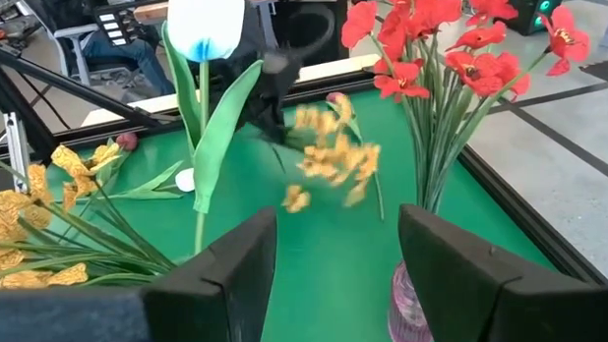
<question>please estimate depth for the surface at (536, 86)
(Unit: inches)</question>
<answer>approximately 83.9 inches</answer>
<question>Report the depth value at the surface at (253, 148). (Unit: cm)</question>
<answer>approximately 58.8 centimeters</answer>
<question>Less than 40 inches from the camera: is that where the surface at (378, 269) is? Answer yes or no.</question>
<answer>yes</answer>
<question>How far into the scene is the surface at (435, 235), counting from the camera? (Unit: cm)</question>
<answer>approximately 8.1 centimeters</answer>
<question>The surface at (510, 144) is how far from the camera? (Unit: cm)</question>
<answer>approximately 174.6 centimeters</answer>
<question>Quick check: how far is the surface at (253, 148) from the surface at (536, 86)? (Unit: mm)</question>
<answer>approximately 2331 millimeters</answer>
